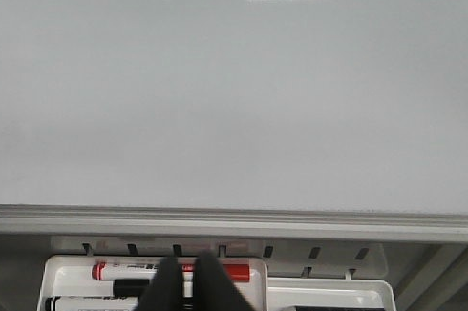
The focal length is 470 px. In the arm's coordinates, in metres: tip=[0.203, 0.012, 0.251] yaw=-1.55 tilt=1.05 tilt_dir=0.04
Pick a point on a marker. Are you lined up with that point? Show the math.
Marker: at (103, 272)
Where the gripper would land, going straight down: (191, 289)
Offset right in the image ≈ -0.090 m
Offset up in the image ≈ 0.147 m
Image right, in the arm's axes = (cos(yaw), sin(yaw)) = (cos(-1.55), sin(-1.55)) = (0.021, -1.000)
Image up, in the arm's axes = (-sin(yaw), cos(yaw)) = (1.000, 0.021)
Move = offset right * image right + offset up * image up = -0.090 * (0.021, -1.000) + 0.147 * (1.000, 0.021) = (0.145, 0.093) m
Target = tip + move = (0.203, 0.012) + (0.145, 0.093) = (0.348, 0.105) m
Distance to move = sqrt(0.145^2 + 0.093^2) = 0.172 m
Lined up (within 0.02 m)? 0.172 >= 0.02, so no
